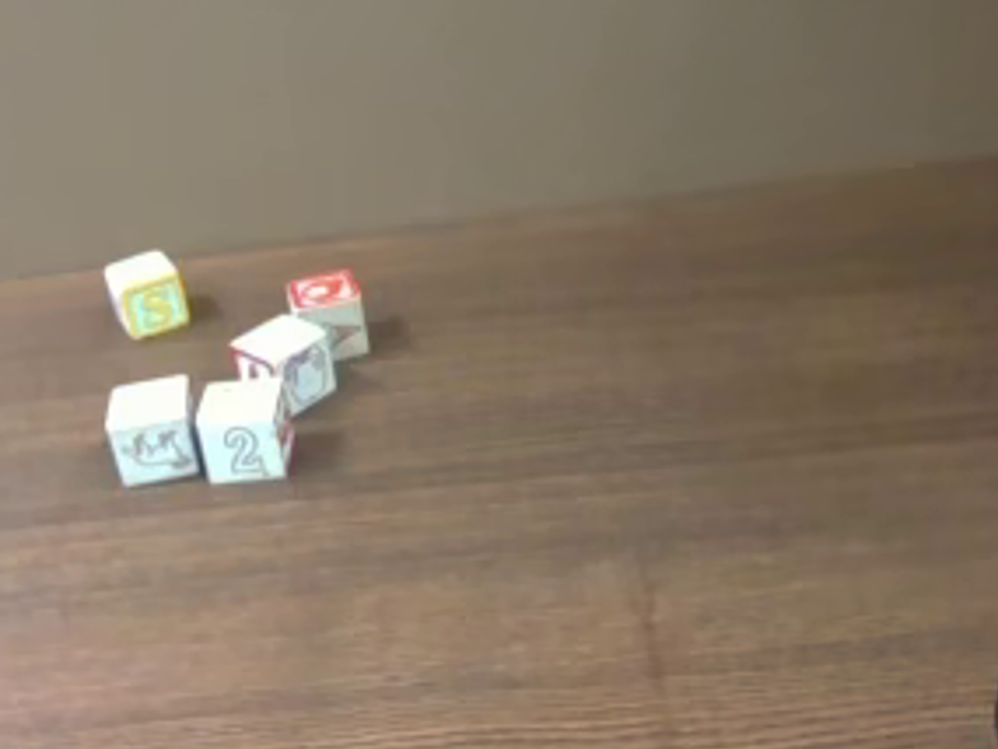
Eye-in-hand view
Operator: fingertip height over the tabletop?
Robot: approx. 192 mm
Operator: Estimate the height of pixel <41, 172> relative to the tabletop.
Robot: approx. 59 mm
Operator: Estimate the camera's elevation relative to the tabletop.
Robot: approx. 263 mm
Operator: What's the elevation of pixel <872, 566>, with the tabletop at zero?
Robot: approx. 0 mm
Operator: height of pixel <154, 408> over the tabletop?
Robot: approx. 30 mm
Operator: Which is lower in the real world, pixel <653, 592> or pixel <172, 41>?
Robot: pixel <653, 592>
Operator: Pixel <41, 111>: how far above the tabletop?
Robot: approx. 93 mm
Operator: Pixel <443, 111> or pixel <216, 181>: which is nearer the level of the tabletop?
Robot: pixel <216, 181>
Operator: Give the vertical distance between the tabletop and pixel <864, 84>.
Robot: approx. 51 mm
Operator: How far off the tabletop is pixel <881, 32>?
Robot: approx. 80 mm
